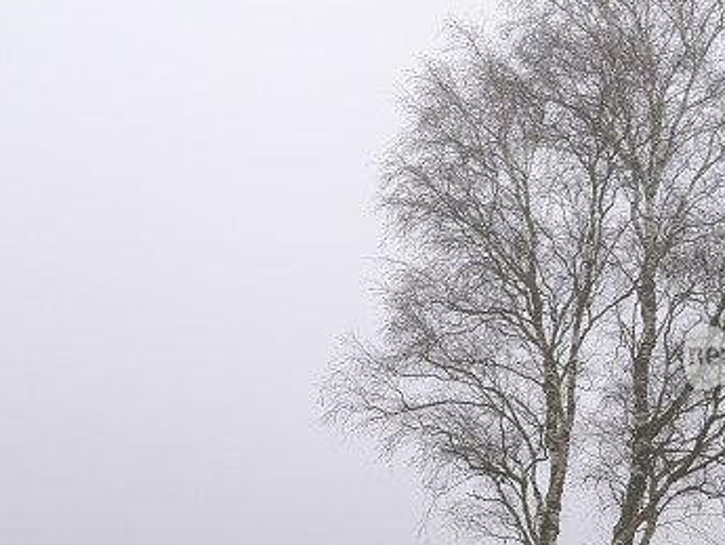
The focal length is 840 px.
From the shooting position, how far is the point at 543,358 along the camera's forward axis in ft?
53.5

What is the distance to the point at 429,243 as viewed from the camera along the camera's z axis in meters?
16.9

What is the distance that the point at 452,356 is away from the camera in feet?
52.6

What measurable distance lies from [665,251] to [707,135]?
116 inches

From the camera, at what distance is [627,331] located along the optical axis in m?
16.1

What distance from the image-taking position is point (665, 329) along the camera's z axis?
15699 mm

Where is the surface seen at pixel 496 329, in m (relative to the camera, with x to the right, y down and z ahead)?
(2.56, 1.14, 16.42)

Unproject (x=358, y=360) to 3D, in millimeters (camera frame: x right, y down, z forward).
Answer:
(-98, 1761, 16450)

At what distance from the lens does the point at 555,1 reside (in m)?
17.3

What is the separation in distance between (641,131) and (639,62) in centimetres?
126

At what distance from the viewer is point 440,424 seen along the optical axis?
1630 cm

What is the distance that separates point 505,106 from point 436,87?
1.47 metres

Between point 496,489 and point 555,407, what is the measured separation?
2033 millimetres

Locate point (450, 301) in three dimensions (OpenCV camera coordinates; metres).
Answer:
(1.64, 0.60, 16.07)

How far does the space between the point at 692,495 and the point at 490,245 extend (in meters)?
6.67

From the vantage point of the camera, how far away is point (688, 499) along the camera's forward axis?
1725 centimetres

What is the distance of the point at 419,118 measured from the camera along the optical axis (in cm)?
1715

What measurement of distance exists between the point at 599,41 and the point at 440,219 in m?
4.41
